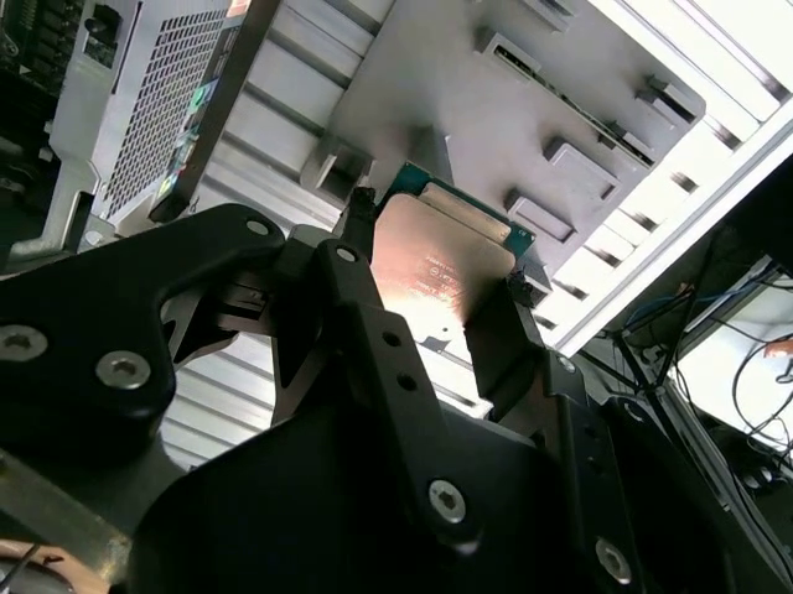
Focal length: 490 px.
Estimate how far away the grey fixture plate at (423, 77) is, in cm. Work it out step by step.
Physical size ~ 21.4 cm
Opposite edges: (378, 36), (638, 181)
Apparent size = sqrt((638 - 378)**2 + (181 - 36)**2) = 298 px
Depth = focal length * physical size / apparent size = 490 * 21.4 / 298 = 35.2 cm
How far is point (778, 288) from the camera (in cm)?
122.0
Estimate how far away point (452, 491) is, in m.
0.064
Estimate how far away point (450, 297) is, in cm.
15.2
